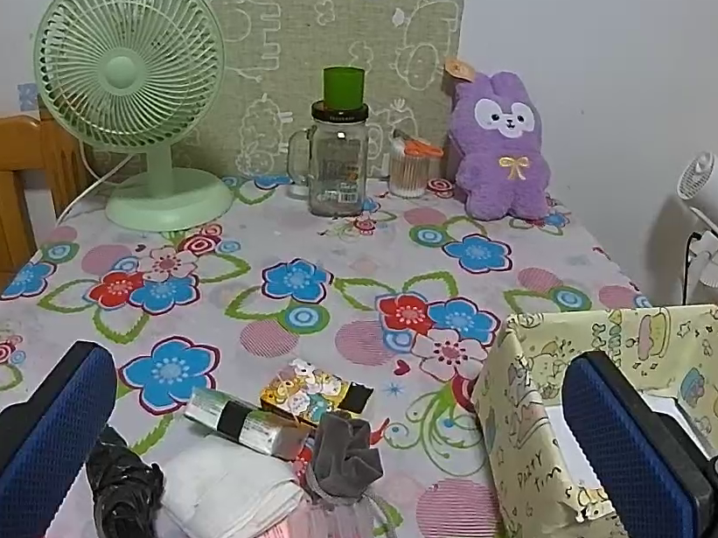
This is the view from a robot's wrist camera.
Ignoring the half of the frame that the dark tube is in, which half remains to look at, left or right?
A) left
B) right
B
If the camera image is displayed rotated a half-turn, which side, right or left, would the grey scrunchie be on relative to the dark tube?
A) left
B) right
A
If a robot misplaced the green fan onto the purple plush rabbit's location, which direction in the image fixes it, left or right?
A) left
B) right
A
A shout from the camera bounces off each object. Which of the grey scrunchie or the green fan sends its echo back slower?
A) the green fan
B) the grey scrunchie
A
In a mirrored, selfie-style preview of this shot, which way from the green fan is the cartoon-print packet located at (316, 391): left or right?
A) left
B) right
A
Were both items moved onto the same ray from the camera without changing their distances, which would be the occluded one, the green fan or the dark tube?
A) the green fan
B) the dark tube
A
